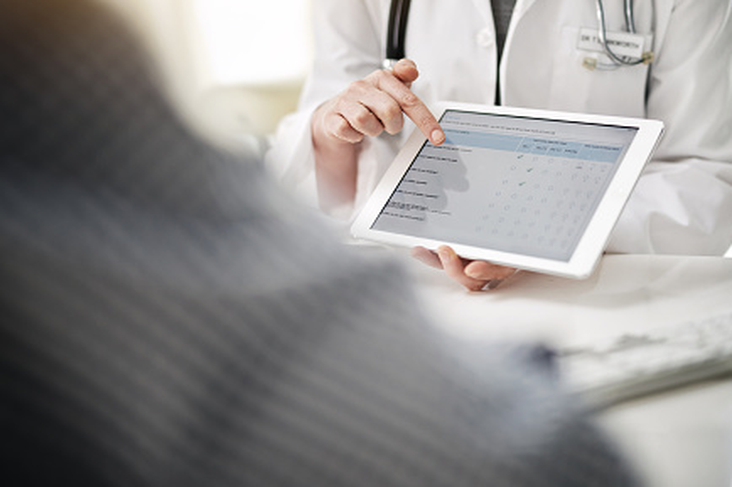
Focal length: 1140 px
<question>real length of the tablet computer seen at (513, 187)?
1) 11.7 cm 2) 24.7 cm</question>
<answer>2)</answer>
